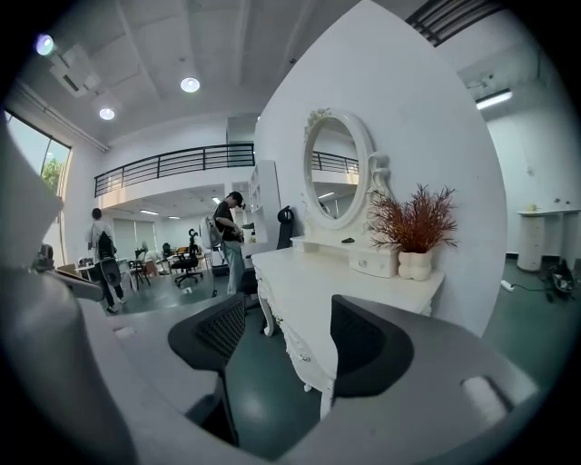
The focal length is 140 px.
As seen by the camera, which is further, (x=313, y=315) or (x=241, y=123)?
(x=241, y=123)

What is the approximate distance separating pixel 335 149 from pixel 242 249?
1.495 m

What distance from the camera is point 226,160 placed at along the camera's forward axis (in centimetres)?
359.5

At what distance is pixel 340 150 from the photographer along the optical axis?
634 mm

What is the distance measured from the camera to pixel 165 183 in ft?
9.917

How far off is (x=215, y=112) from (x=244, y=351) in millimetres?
5327

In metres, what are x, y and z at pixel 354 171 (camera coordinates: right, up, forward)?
(0.304, 0.274, 0.585)

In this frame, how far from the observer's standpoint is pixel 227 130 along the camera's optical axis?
11.652ft

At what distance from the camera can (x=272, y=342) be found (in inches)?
37.71

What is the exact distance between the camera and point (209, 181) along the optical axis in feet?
11.302

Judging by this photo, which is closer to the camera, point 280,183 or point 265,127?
point 280,183

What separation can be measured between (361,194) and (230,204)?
1.614 m

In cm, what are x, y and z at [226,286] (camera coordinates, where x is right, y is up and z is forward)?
(-112.7, -101.8, 222.1)

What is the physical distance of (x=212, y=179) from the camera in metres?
3.474

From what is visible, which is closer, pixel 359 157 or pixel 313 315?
pixel 313 315

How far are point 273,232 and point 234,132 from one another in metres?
3.962

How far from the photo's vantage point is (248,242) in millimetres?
1916
